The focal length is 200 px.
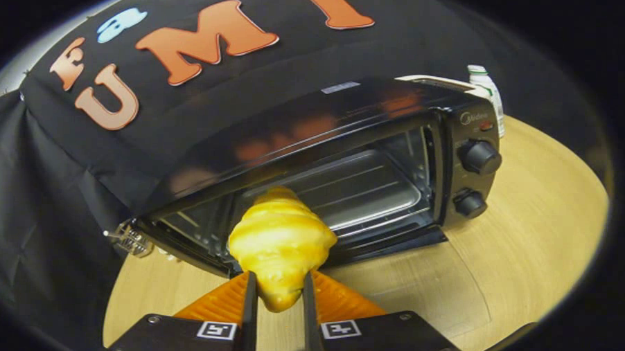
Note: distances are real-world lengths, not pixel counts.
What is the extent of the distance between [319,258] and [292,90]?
1.845 feet

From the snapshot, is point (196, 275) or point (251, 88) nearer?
point (196, 275)

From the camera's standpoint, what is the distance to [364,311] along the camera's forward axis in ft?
0.267

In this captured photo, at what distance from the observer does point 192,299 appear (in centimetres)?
21.1

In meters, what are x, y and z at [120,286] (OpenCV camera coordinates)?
(-0.497, 0.299, 0.230)

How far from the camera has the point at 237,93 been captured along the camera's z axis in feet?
1.890

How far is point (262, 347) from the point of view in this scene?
0.469 ft

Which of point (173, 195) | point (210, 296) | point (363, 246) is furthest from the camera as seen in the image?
point (363, 246)

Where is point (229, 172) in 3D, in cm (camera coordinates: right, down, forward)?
(-5.6, -0.3, 12.6)

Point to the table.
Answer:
[524,243]

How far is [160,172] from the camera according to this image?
0.705 metres

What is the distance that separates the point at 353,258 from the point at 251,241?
0.446 ft

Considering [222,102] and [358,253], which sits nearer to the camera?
[358,253]

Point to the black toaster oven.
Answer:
(330, 167)

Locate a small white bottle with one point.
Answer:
[484,81]

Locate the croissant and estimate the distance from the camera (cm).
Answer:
(281, 246), 12.8 cm

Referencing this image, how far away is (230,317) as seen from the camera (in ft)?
0.231

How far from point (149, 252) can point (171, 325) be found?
0.466 metres

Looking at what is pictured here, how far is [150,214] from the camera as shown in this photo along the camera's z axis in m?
0.130

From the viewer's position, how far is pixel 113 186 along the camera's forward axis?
60.5cm

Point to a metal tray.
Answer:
(358, 194)

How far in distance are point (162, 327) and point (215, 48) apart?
0.684 meters
